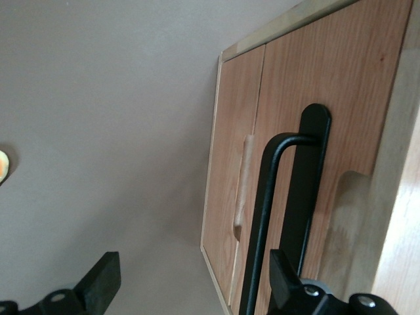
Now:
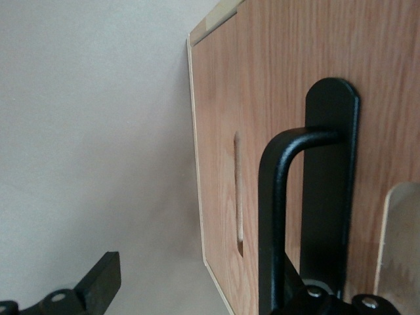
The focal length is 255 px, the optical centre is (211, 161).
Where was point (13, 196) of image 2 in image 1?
[57, 160]
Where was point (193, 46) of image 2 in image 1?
[224, 62]
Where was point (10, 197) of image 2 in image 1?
[55, 161]
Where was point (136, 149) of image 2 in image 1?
[162, 139]
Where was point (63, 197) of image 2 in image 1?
[95, 169]
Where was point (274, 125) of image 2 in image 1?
[275, 131]
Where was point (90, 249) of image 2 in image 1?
[108, 217]
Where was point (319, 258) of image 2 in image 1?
[290, 225]
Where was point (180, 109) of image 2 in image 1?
[204, 112]
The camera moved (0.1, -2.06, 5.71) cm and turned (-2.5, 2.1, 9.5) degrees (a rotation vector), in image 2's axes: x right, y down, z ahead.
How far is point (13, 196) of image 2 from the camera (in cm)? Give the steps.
In image 1: (57, 160)
Lens distortion: small
Without the rotation = (57, 160) rotated by (2.5, -2.1, -9.5) degrees = (45, 176)
Disparity in x = 45 − 13 = 32 px
Pixels from centre = 45 − 211 = -166 px
Depth = (focal length × move right − pixels from centre × move ahead) ÷ disparity = (255 × 0.1 − (-166) × 5.71) ÷ 32 = (25.5 − (-947.86)) ÷ 32 = 973.36 ÷ 32 = 30.4 cm
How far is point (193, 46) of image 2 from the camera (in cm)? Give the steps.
In image 1: (224, 62)
Lens distortion: small
Without the rotation = (224, 62) rotated by (2.5, -2.1, -9.5) degrees = (197, 49)
Disparity in x = 197 − 193 = 4 px, too small to triangulate
Depth by eye ≈ 30.4 cm
